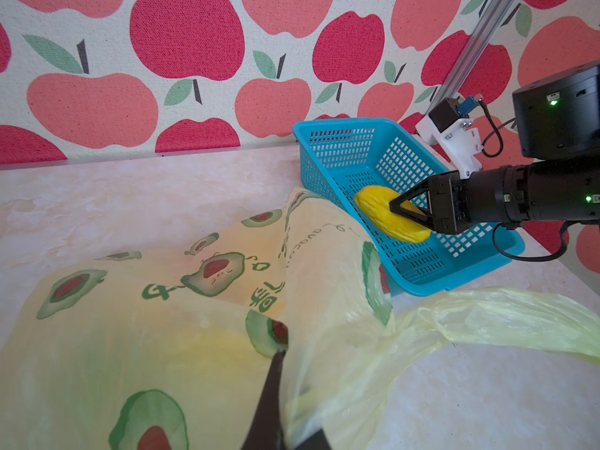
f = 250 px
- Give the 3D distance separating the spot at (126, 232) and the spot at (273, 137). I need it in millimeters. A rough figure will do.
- approx. 386mm
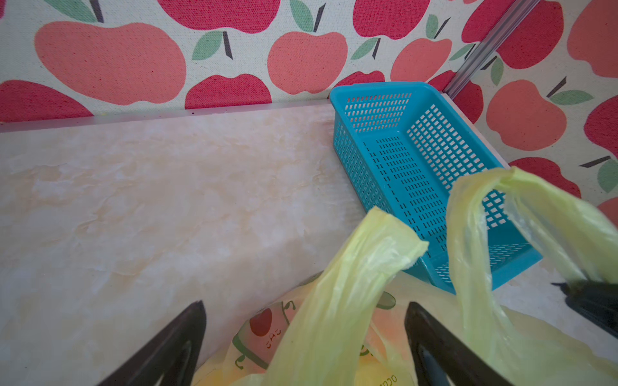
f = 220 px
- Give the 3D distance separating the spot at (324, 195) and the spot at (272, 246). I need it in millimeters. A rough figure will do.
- approx. 128mm
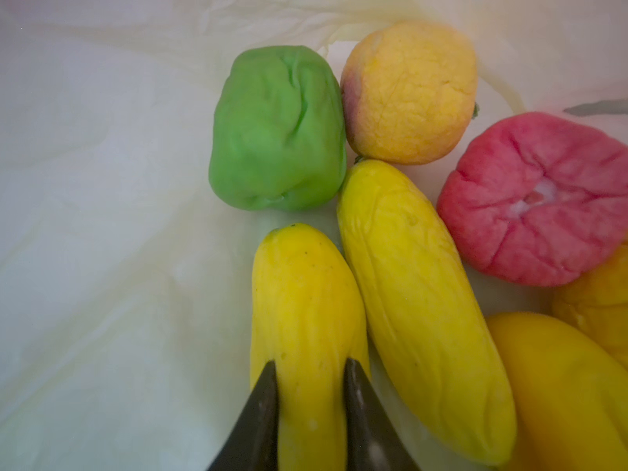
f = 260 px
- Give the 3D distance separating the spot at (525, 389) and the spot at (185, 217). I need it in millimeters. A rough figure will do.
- approx. 179mm
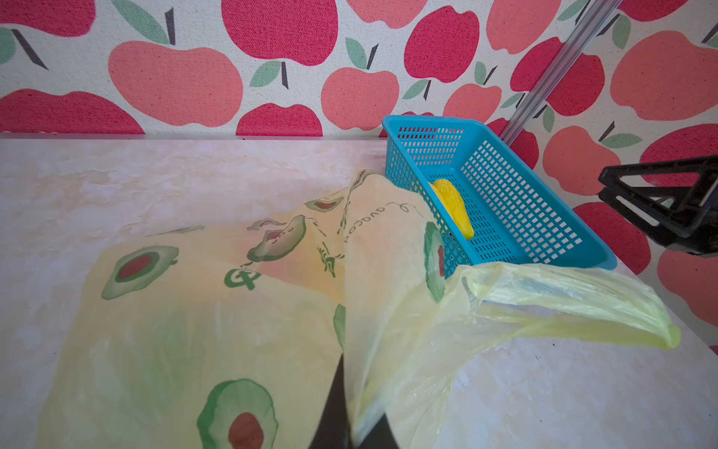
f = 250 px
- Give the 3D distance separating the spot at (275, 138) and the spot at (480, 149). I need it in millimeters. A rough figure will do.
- approx. 433mm
